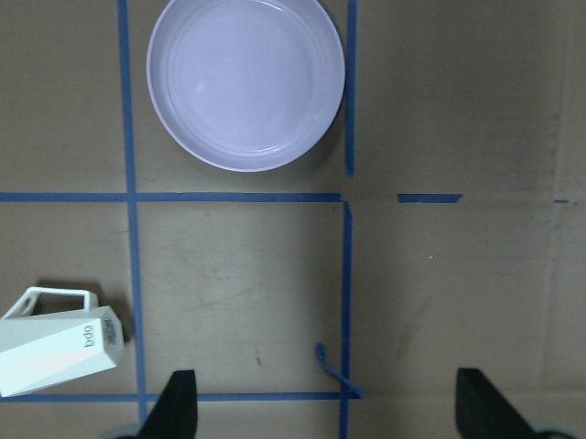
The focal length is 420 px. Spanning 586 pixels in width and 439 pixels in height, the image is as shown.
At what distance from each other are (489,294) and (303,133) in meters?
0.29

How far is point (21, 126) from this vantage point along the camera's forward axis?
45.2 cm

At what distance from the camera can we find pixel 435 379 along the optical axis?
1.682 ft

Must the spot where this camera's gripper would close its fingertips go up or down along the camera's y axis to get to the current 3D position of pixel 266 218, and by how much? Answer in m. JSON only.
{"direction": "up", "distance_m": 0.059}

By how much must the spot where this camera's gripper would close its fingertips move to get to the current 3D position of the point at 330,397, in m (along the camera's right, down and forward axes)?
(0.028, 0.157, 0.351)

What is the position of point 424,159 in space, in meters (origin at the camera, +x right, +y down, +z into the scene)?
(0.142, -0.066, 0.473)

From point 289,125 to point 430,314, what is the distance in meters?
0.27

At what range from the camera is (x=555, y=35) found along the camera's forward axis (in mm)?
459

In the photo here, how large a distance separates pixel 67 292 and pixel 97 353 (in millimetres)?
86

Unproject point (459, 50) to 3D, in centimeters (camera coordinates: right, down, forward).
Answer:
(17.5, -18.2, 45.7)

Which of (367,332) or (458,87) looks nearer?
(458,87)

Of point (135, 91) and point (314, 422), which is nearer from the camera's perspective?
point (135, 91)

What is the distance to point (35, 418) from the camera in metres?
0.50

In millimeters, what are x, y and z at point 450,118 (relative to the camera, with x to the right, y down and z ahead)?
(170, -111, 468)

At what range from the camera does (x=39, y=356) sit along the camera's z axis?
16.46 inches

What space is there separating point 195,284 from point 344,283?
6.75 inches

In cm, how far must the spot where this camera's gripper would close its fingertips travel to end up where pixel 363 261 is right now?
33.4

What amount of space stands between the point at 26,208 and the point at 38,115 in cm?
10.2

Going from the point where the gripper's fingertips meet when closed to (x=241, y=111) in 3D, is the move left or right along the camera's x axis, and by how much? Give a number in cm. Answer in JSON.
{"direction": "left", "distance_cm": 7.1}

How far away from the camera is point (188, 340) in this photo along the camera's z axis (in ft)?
1.62

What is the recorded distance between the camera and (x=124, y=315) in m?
0.49

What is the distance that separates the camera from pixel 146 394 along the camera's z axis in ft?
1.65

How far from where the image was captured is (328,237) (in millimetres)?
482

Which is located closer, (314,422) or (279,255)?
(279,255)

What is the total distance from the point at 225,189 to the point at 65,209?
0.583 ft
